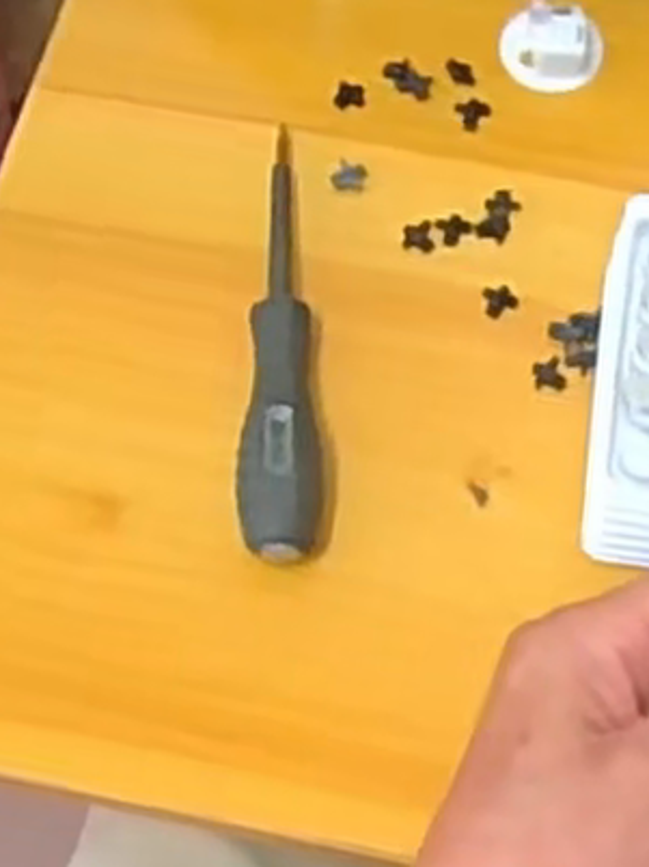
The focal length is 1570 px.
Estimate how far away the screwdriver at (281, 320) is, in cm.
44.7
